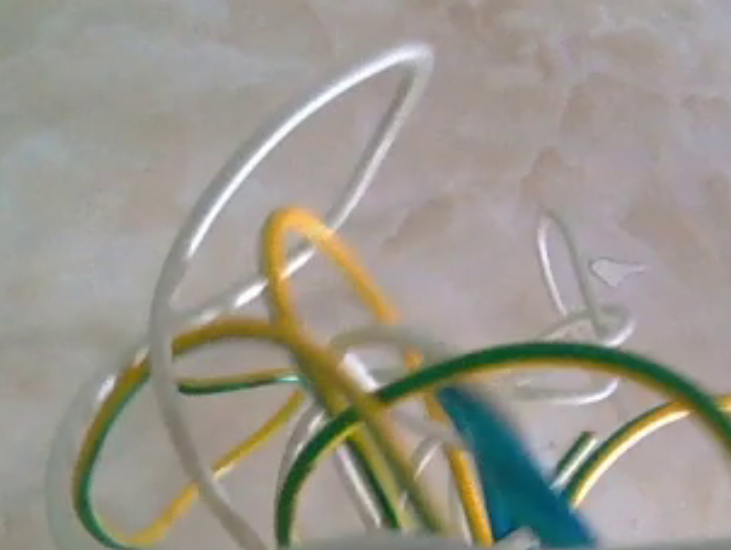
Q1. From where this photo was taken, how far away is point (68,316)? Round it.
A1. approx. 14cm

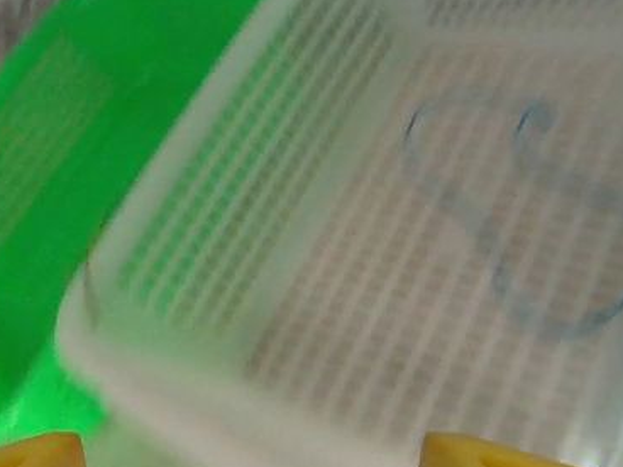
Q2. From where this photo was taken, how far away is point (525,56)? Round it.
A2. approx. 42cm

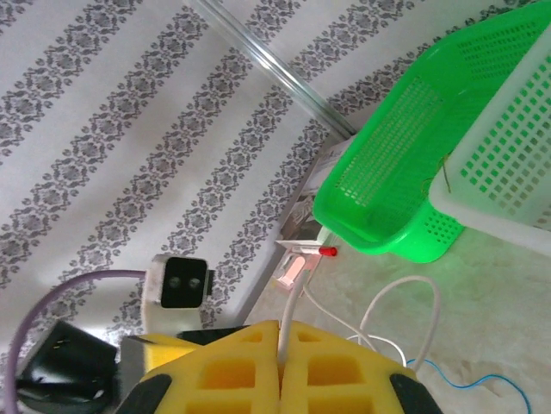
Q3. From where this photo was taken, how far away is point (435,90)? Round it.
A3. approx. 59cm

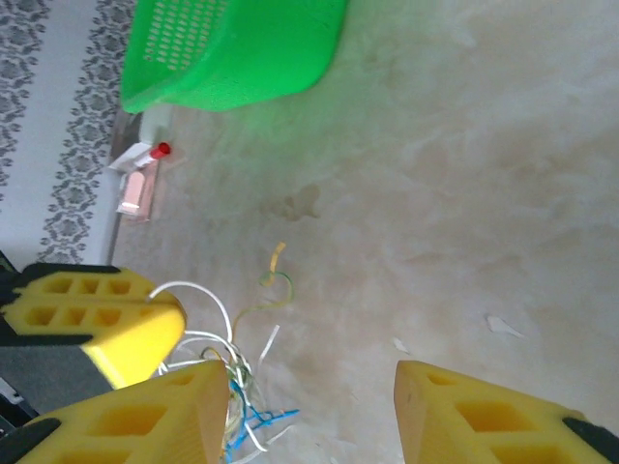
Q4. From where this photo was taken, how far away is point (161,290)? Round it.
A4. approx. 17cm

